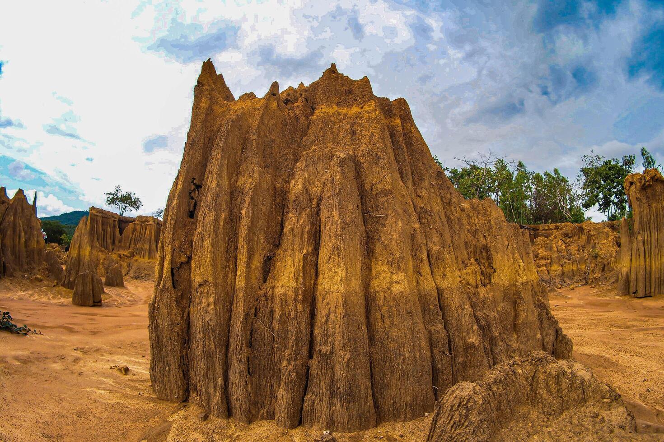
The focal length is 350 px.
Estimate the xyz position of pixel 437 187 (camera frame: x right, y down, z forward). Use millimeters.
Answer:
(2332, -747, 7867)

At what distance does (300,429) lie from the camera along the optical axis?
5082 mm

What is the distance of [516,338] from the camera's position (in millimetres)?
6930

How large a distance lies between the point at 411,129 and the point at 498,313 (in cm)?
451

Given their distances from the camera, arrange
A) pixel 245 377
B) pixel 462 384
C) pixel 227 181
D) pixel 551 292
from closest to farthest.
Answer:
pixel 462 384, pixel 245 377, pixel 227 181, pixel 551 292

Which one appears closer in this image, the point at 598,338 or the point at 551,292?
the point at 598,338

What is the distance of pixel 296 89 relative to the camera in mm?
9195

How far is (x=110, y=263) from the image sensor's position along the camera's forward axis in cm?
3105

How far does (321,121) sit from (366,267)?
11.8ft

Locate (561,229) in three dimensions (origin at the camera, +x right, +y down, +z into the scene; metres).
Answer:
(19.42, 0.71, 29.95)

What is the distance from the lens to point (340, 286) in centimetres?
538

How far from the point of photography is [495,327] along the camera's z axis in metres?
6.47

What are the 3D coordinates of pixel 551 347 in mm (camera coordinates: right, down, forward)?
(4731, 2733, 7645)

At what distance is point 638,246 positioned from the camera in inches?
720

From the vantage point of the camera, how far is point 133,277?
31.2 m

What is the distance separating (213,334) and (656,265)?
21538 mm

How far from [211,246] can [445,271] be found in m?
4.15

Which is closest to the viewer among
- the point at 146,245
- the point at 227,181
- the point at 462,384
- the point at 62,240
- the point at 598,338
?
the point at 462,384

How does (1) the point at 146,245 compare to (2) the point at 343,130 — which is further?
(1) the point at 146,245

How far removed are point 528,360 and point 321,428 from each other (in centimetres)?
296

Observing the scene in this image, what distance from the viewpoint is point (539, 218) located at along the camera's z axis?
44.9 m

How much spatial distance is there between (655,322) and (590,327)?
9.06 feet
